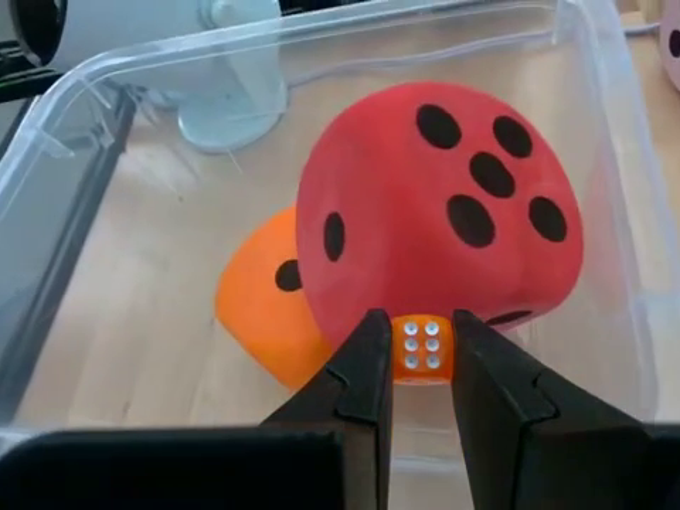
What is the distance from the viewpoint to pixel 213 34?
0.221m

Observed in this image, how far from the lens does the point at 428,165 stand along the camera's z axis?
13.6 centimetres

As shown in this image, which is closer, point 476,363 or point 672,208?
point 476,363

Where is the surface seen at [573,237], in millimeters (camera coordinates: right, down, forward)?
(77, -6, 145)

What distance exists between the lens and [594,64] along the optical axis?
151 mm

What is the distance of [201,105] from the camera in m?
0.416

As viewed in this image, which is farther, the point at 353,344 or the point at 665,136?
the point at 665,136

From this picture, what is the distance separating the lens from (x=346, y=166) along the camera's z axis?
6.00 inches

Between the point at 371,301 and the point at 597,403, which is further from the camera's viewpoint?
the point at 371,301

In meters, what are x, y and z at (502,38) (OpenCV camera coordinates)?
(0.136, -0.181, 0.375)

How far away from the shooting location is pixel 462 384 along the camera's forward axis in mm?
88

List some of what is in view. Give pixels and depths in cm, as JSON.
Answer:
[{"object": "bin", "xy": [57, 155], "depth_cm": 23.4}, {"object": "red die", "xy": [439, 213], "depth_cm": 13.0}]

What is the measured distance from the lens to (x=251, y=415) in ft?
0.924

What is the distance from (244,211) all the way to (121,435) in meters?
0.343

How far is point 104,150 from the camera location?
0.471 metres

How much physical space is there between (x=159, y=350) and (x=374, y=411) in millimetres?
300

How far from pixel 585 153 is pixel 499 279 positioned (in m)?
0.219
